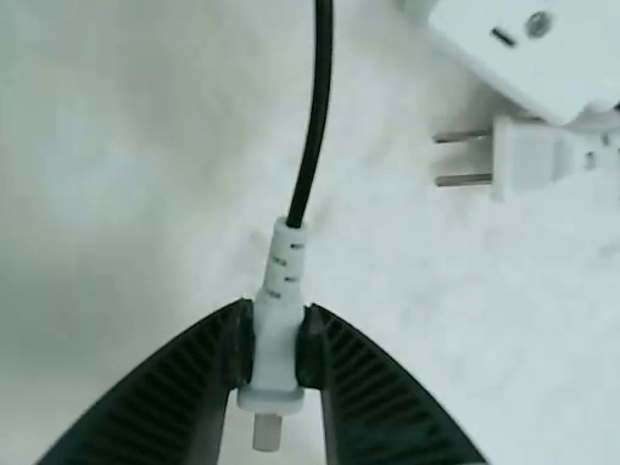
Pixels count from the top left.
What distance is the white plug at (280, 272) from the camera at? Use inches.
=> 5.0 inches
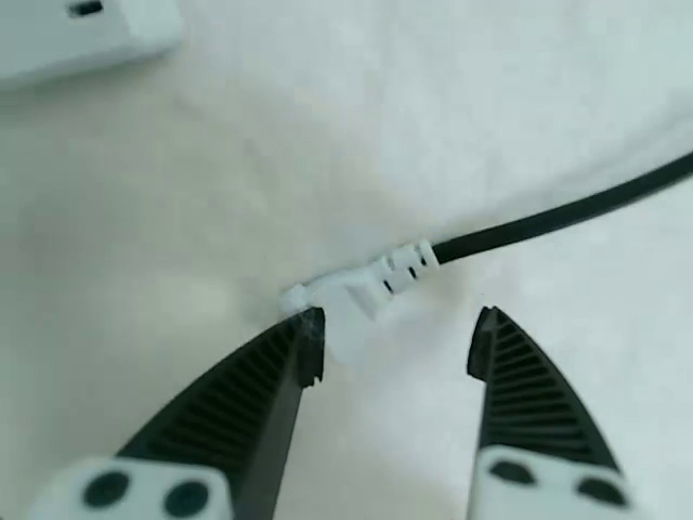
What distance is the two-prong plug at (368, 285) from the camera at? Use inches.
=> 5.1 inches
